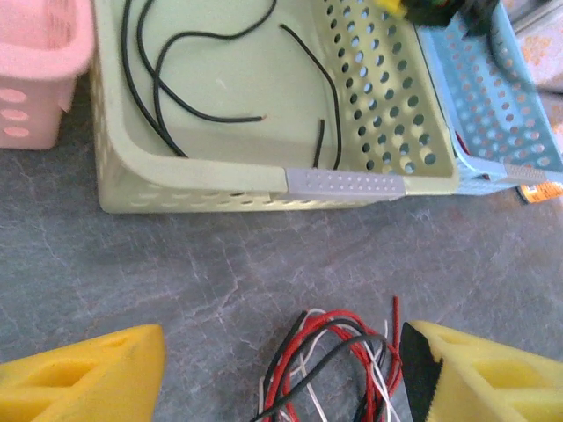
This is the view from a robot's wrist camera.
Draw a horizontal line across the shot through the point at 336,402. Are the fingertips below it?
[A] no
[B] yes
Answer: [A] no
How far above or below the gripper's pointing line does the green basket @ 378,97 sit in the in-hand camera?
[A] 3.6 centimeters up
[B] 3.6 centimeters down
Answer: [A] 3.6 centimeters up
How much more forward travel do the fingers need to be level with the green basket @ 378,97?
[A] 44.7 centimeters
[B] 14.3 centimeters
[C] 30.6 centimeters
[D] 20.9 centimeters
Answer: [D] 20.9 centimeters
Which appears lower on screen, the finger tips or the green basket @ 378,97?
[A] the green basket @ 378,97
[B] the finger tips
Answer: [B] the finger tips
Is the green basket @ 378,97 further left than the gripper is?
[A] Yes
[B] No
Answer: [B] No
